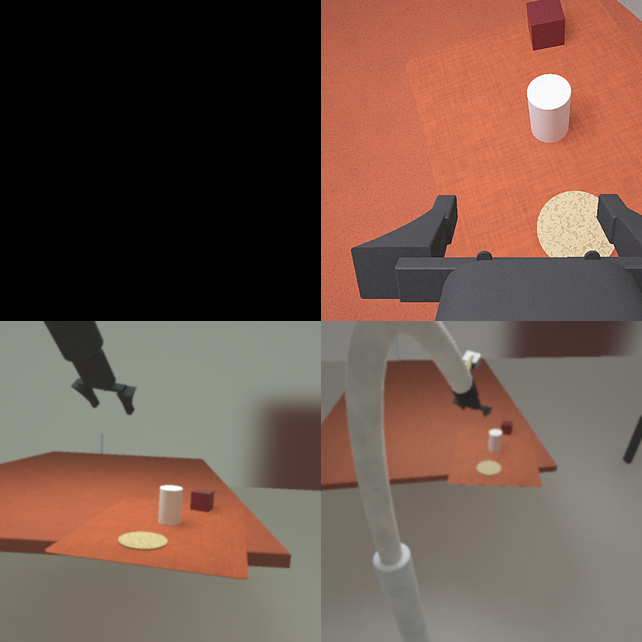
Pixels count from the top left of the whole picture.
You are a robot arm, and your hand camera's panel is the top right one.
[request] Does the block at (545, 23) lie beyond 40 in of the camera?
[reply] no
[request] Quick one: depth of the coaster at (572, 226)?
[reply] Its depth is about 37.9 cm.
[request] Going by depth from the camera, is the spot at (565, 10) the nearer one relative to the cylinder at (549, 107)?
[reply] no
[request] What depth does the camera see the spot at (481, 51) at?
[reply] 53.0 cm from the camera.
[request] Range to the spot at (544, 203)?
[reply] Depth: 40.2 cm.
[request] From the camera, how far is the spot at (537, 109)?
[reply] 37.4 cm.
